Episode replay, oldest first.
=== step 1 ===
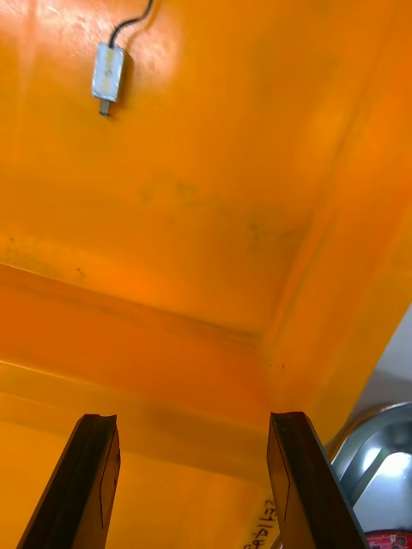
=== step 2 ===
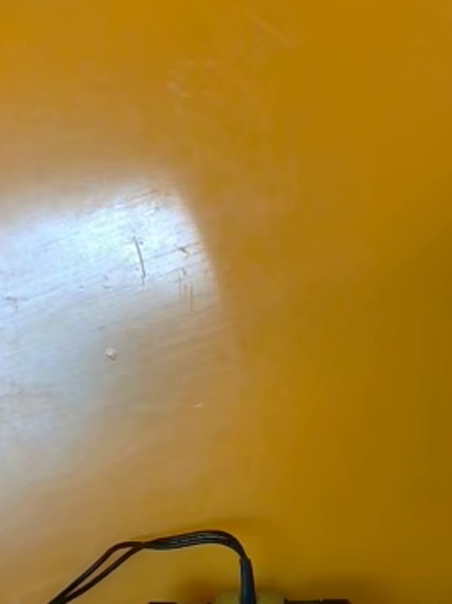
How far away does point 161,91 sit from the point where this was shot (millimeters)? 111 mm
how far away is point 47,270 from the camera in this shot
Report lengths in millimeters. 111 mm
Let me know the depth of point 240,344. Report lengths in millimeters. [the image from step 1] 186 mm
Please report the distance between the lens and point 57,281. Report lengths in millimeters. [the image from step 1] 185 mm
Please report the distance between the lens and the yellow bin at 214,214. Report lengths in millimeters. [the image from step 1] 171 mm
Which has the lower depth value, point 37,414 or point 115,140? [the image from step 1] Point 37,414
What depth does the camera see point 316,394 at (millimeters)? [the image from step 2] 107 mm
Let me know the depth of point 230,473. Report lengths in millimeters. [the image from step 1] 143 mm
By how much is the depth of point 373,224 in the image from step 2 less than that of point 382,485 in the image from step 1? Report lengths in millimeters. 125 mm
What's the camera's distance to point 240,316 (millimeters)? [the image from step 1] 191 mm
